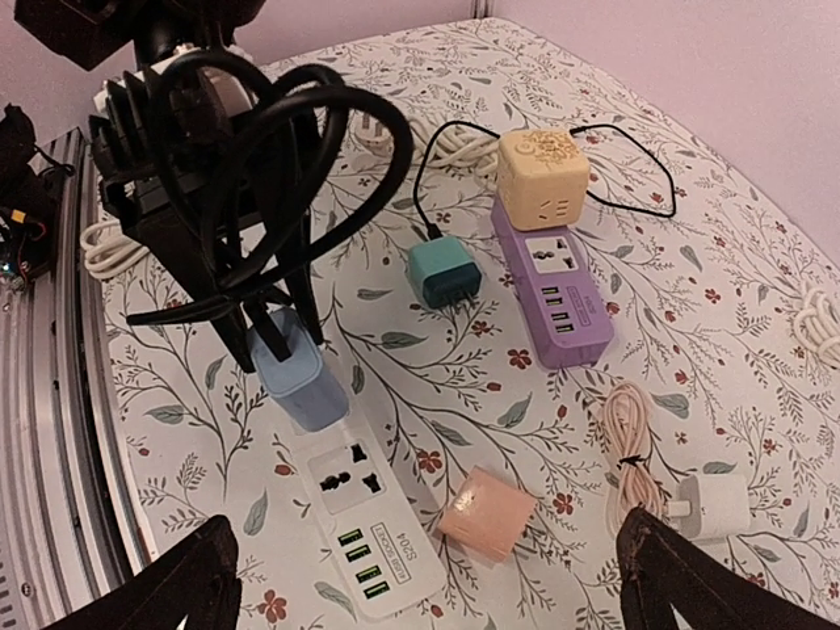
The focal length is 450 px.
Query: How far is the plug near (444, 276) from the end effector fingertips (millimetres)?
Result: 234 millimetres.
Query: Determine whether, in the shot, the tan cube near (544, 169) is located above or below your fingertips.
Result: In the shot, the tan cube near (544, 169) is above the fingertips.
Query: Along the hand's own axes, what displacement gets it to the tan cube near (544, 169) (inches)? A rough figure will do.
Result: Measured from the fingertips in the gripper frame, the tan cube near (544, 169) lies 3 inches to the right, 2 inches up and 9 inches forward.
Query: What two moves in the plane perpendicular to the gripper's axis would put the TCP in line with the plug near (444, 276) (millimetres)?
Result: The alignment correction needed for the plug near (444, 276) in the gripper's frame is 16 millimetres to the right and 21 millimetres down.
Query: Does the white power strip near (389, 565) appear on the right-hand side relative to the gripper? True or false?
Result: False
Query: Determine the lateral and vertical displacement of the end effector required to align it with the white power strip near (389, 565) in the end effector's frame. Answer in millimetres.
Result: It's 17 millimetres to the left and 115 millimetres down in the gripper's frame.
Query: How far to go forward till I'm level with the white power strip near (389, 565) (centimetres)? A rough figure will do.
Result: Roughly 7 centimetres.
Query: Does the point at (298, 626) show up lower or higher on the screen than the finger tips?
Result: The point at (298, 626) is lower in the shot.
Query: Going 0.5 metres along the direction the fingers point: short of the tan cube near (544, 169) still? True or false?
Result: False
